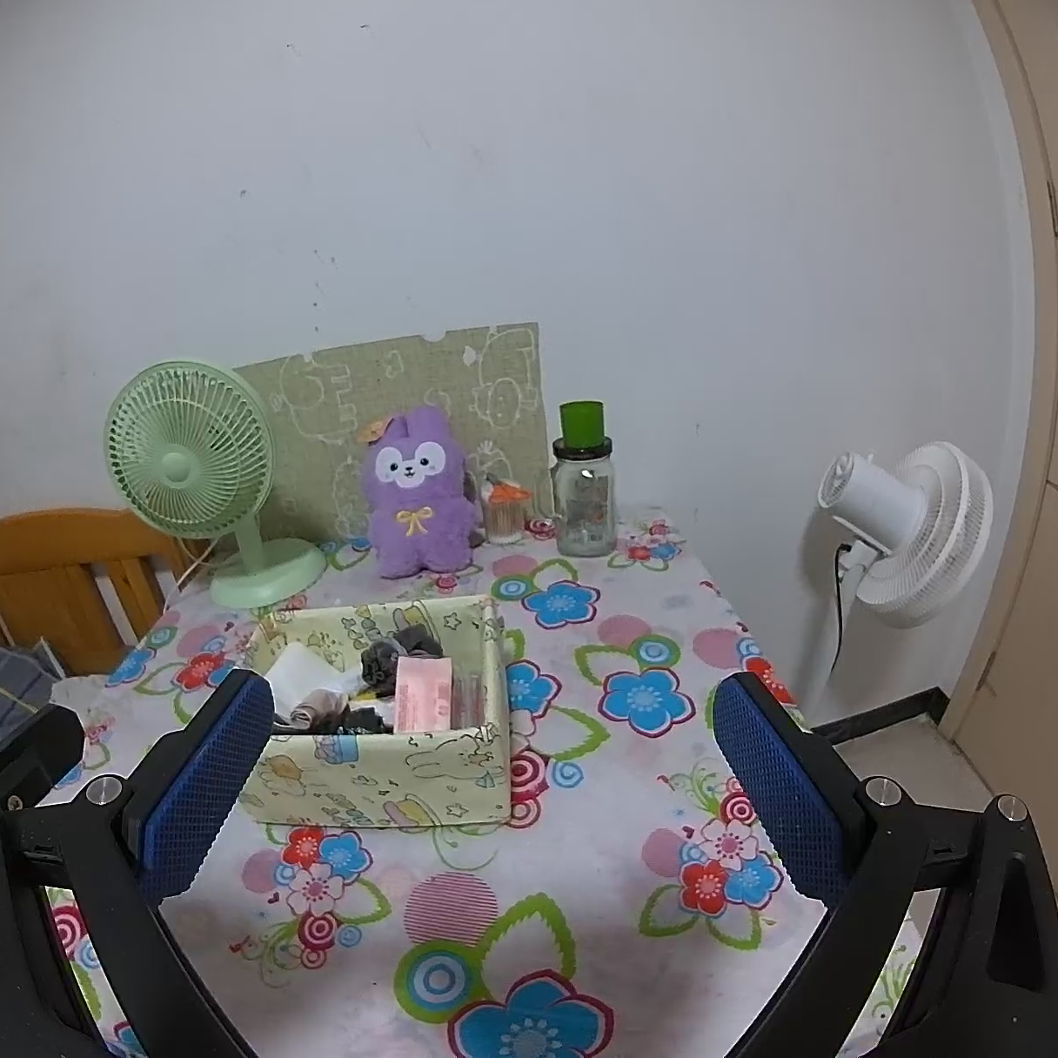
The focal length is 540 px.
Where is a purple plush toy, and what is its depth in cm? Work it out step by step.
Position in the image: (416, 493)
Edge pixels: (366, 498), (464, 486)
Apparent size = √((464 - 366)² + (498 - 486)²) = 99 px
Actual size ≈ 12.8 cm
Depth = focal length · actual size / apparent size = 540 · 12.8 / 99 = 69.8 cm
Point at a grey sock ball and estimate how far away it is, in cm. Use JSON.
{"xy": [379, 659], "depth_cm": 37.5}
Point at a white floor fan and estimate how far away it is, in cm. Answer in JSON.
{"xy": [906, 528], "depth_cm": 59.6}
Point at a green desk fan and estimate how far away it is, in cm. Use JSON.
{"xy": [192, 467], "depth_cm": 51.5}
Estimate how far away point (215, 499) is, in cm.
54.3
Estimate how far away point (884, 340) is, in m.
0.68
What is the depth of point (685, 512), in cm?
79.5
